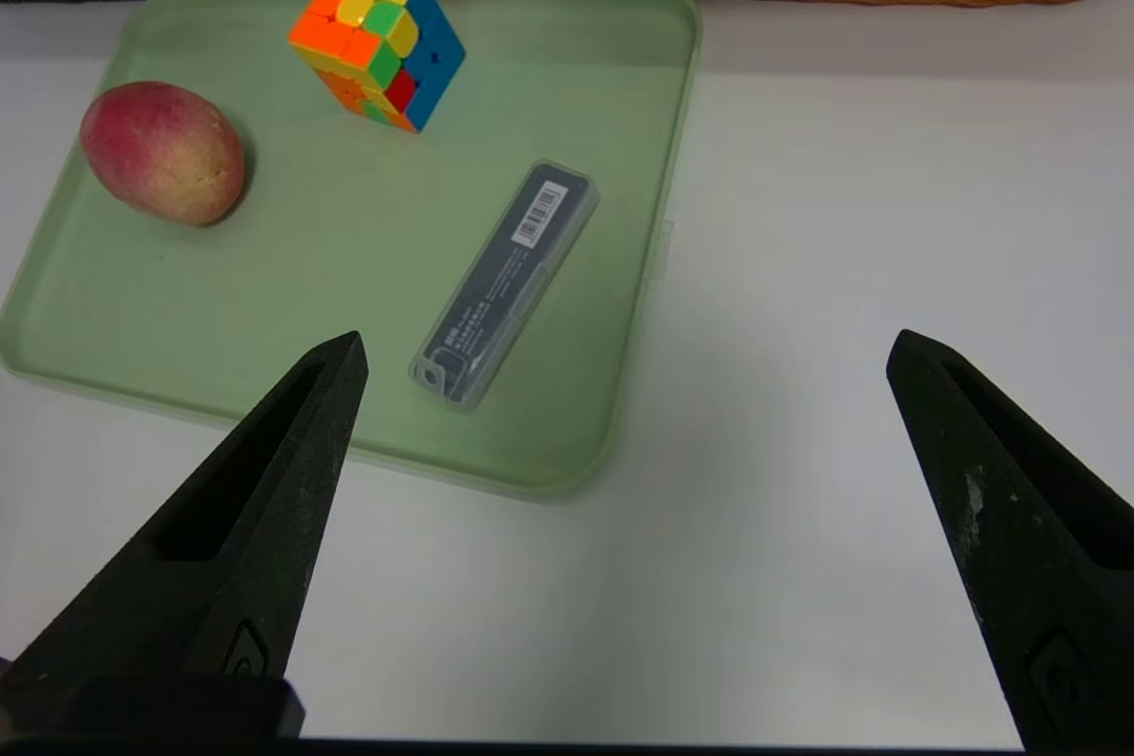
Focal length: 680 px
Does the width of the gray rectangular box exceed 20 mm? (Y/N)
Y

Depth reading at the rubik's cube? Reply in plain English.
The rubik's cube sits about 334 mm away.

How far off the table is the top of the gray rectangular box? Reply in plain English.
It reaches 20 mm.

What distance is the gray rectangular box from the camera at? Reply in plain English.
I'd estimate 316 mm.

